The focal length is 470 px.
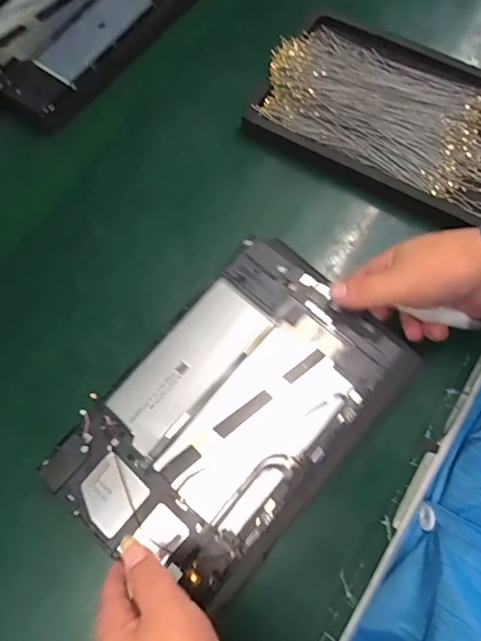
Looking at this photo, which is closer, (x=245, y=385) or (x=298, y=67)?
(x=245, y=385)

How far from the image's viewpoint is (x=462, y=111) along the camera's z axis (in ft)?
1.30

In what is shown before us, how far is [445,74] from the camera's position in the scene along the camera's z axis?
16.36 inches

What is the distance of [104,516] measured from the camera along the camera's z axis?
348 mm

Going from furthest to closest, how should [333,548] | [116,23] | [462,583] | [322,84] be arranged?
[116,23] > [322,84] > [333,548] > [462,583]

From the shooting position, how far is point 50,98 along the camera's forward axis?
17.30 inches

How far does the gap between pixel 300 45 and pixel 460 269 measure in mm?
283

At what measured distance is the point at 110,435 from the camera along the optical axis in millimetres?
358

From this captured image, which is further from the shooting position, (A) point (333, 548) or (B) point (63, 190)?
(B) point (63, 190)

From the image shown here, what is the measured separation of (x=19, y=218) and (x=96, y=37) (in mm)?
205

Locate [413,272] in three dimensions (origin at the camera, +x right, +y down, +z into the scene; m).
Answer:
(0.115, -0.032, 0.301)

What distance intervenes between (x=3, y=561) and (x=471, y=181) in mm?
469

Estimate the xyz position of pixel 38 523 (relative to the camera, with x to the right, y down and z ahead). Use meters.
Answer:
(-0.144, 0.144, 0.359)

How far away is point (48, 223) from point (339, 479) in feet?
1.06

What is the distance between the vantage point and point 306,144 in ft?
1.32

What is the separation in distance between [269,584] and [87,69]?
0.47m

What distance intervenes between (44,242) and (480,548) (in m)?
0.41

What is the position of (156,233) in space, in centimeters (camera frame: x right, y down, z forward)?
(-7.4, -7.8, 41.5)

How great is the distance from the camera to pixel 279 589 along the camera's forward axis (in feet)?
1.10

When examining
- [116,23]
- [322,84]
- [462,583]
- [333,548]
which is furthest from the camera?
[116,23]

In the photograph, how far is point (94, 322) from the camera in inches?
15.66

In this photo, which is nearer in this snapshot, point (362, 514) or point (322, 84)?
point (362, 514)

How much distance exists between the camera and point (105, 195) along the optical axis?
42.3 cm
